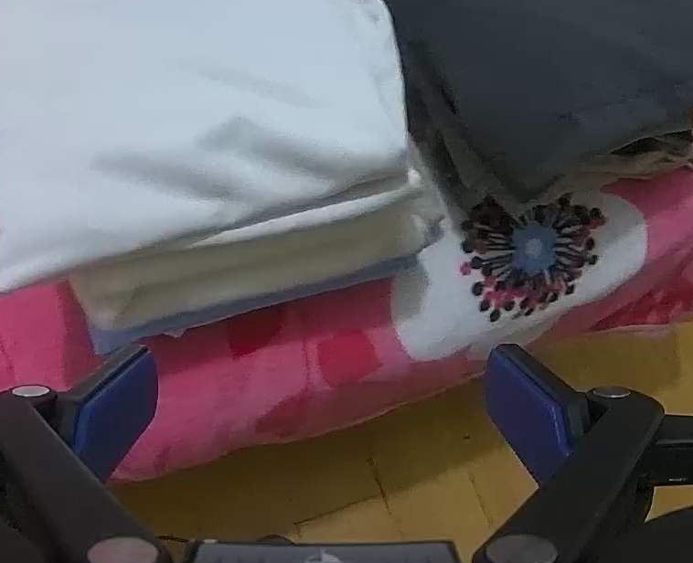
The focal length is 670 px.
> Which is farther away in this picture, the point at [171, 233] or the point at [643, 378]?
the point at [643, 378]
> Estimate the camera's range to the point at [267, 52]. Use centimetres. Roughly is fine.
Somewhere near 38 cm.
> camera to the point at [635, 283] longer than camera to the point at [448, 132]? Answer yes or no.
Yes.
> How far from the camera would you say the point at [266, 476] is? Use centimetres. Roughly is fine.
Estimated at 89 cm.
